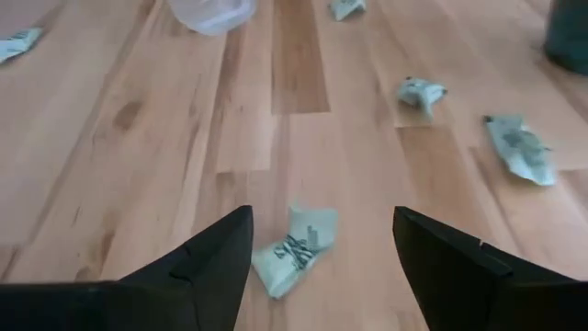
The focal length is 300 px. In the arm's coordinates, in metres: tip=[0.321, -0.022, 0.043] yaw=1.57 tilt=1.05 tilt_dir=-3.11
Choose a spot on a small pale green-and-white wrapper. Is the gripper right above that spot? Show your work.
Small pale green-and-white wrapper: at (282, 262)
Spot straight below the gripper: (326, 271)
Gap right in the image ≈ -0.022 m
Gap up in the image ≈ 0.002 m
Image right, in the arm's axes = (cos(yaw), sin(yaw)) = (cos(1.57), sin(1.57)) = (0.001, 1.000)
Image up, in the arm's axes = (-sin(yaw), cos(yaw)) = (-1.000, 0.001)
Move = gap right * image right + gap up * image up = -0.022 * (0.001, 1.000) + 0.002 * (-1.000, 0.001) = (-0.002, -0.022) m
Target = tip + move = (0.321, -0.022) + (-0.002, -0.022) = (0.319, -0.044) m
Distance to move = sqrt((-0.002)^2 + (-0.022)^2) = 0.022 m
Lined up (within 0.02 m)? 0.022 >= 0.02, so no
